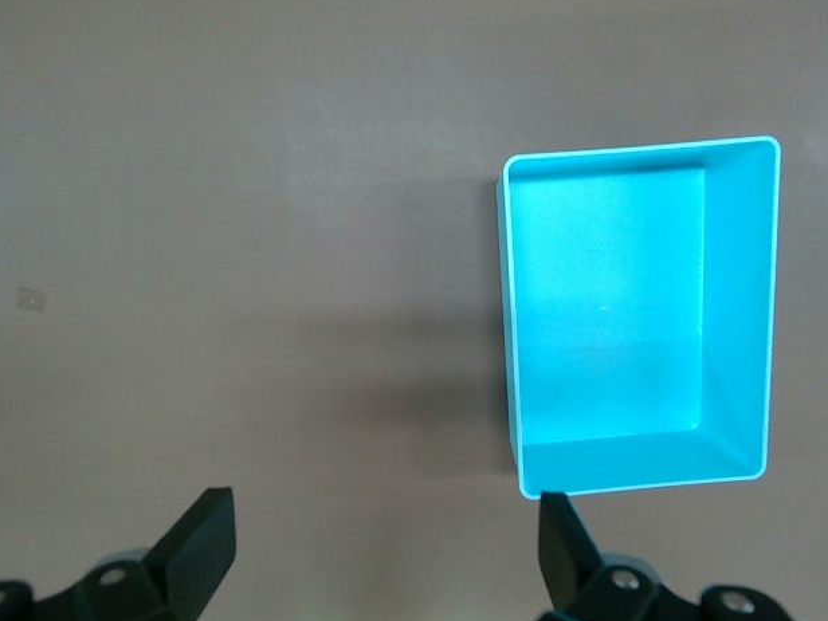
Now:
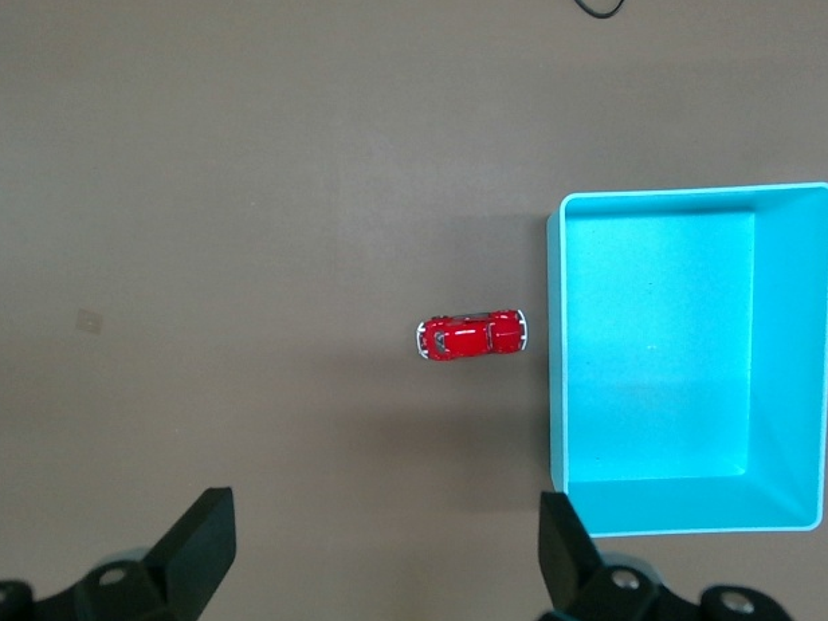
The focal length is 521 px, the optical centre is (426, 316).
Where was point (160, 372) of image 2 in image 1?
[110, 349]
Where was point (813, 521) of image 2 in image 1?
[759, 469]
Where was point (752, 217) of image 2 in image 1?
[701, 174]
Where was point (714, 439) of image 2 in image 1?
[668, 395]
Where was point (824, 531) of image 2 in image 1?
[768, 479]
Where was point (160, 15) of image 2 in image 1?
out of view
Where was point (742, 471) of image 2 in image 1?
[695, 425]
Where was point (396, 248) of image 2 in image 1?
[347, 215]
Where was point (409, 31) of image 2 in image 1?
out of view
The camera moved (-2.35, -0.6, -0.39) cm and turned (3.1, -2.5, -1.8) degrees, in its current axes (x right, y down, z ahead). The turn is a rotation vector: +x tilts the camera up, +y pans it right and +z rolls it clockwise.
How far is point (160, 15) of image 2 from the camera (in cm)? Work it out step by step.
Same point in image 1: out of view, so can't triangulate
Depth ≈ 53.4 cm
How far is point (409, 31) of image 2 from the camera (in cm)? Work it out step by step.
Same point in image 1: out of view, so can't triangulate
Depth ≈ 53.1 cm
